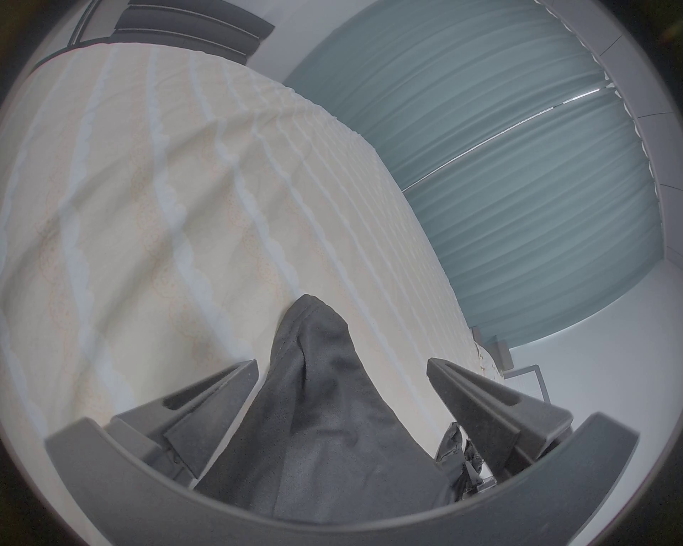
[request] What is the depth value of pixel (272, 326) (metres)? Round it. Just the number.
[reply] 0.13
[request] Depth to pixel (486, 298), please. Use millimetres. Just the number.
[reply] 1256
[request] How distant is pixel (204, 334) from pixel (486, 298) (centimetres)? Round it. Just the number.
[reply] 173
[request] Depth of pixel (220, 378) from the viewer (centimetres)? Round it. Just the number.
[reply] 7
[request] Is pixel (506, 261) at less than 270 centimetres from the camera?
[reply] yep
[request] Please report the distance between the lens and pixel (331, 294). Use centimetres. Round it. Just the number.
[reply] 20
